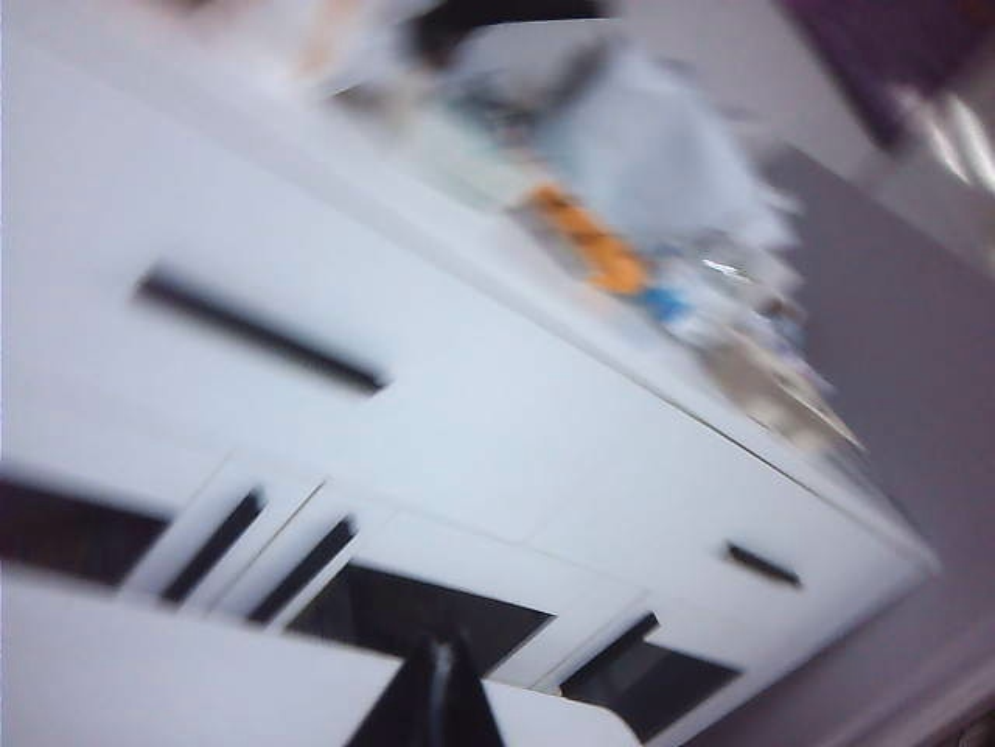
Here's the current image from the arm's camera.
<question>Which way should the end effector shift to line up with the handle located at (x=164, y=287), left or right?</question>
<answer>left</answer>
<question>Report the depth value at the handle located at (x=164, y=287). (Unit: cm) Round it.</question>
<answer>36</answer>
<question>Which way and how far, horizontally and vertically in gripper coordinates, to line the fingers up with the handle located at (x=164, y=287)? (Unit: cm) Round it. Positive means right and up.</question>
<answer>(-17, -6)</answer>
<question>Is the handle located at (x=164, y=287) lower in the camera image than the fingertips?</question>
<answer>no</answer>
